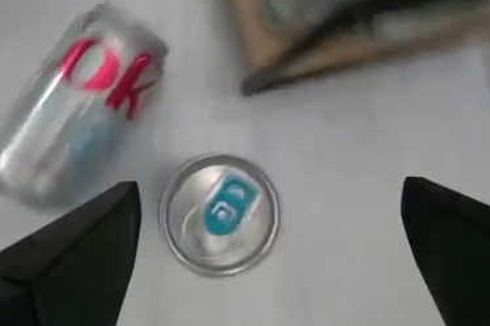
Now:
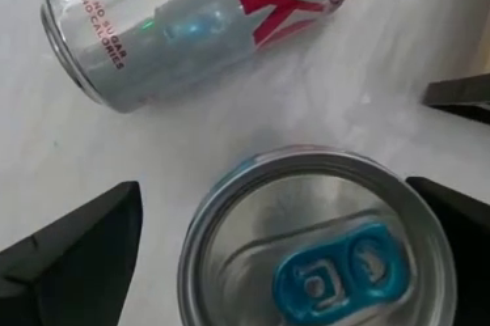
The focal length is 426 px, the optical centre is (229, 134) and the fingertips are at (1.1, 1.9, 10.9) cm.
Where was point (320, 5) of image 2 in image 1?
[153, 81]
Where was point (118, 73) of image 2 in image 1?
[59, 184]
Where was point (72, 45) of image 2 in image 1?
[18, 185]
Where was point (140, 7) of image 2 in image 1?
[47, 140]
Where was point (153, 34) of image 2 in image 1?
[68, 151]
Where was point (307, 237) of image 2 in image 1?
[208, 196]
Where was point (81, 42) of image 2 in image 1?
[26, 179]
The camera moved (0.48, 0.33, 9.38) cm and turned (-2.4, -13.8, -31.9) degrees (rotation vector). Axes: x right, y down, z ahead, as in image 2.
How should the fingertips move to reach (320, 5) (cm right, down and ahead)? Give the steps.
Same point in image 1: (153, 81)
Lens distortion: small
Corrected for the turn = (153, 81) rotated by (2.4, 13.8, 31.9) degrees = (295, 60)
Disparity in y = 60 - 5 = 55 px
Pixels from centre = 60 - 134 = -74 px
Depth = (focal length × move down - pixels from centre × move ahead) / disparity = (426 × 0.33 - (-74) × 9.38) / 55 = (140.58 - (-694.12)) / 55 = 834.7 / 55 = 15.2 cm
Right of the camera = (x - centre x) × depth / focal length = (320 - 229) × 15.2 / 426 = 3.2 cm
Down from the camera = (y - centre y) × depth / focal length = (5 - 134) × 15.2 / 426 = -4.6 cm
Offset = (right, down, depth) - fingertips = (3.2, -4.6, 15.2) - (1.1, 1.9, 10.9) = (2.1, -6.5, 4.3) cm
Between the fingers? no
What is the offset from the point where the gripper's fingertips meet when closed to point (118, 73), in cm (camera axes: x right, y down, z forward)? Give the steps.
Same point in image 1: (59, 184)
Lens distortion: small
Corrected for the turn = (59, 184) rotated by (2.4, 13.8, 31.9) degrees = (169, 100)
Disparity in x = 169 - 118 = 51 px
Pixels from centre = 169 - 229 = -60 px
Depth = (focal length × move right - pixels from centre × move ahead) / disparity = (426 × 0.48 - (-60) × 9.38) / 51 = (204.48 - (-562.8)) / 51 = 767.28 / 51 = 15.0 cm
Right of the camera = (x - centre x) × depth / focal length = (118 - 229) × 15.0 / 426 = -3.9 cm
Down from the camera = (y - centre y) × depth / focal length = (73 - 134) × 15.0 / 426 = -2.1 cm
Offset = (right, down, depth) - fingertips = (-3.9, -2.1, 15.0) - (1.1, 1.9, 10.9) = (-5.0, -4.0, 4.1) cm
Between the fingers? no
